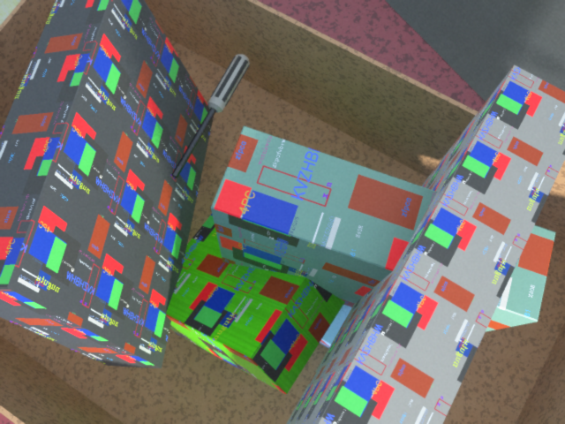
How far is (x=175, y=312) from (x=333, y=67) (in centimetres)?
26.8

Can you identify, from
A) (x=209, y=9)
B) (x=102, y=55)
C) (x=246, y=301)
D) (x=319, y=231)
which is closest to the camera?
(x=319, y=231)

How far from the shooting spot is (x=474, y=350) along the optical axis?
286 millimetres

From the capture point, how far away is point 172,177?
51.8 centimetres

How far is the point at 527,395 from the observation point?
0.56 metres

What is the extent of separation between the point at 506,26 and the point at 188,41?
414 mm

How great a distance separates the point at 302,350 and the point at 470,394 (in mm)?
215

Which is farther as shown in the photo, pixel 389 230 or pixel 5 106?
pixel 5 106

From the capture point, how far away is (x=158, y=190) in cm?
49.3

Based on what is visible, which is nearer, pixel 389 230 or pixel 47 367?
pixel 389 230

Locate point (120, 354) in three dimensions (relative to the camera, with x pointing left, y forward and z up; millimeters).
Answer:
(131, 455, -115)

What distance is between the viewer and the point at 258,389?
577mm

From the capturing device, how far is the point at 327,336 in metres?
0.52

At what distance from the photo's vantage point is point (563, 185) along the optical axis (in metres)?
0.49

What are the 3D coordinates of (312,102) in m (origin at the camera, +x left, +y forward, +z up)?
(-0.034, 0.625, 0.122)

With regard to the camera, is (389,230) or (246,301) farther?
(246,301)

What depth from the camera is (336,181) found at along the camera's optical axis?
0.35m

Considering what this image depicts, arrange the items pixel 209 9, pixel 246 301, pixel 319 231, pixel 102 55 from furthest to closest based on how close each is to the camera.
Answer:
pixel 209 9 → pixel 246 301 → pixel 102 55 → pixel 319 231

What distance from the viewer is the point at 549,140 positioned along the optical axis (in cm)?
33.5

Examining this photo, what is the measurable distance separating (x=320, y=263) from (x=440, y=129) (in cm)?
21.2

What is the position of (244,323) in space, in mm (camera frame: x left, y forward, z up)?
(30, 445, -88)

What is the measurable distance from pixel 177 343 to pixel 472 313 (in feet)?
1.24

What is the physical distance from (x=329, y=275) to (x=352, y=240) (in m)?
0.07
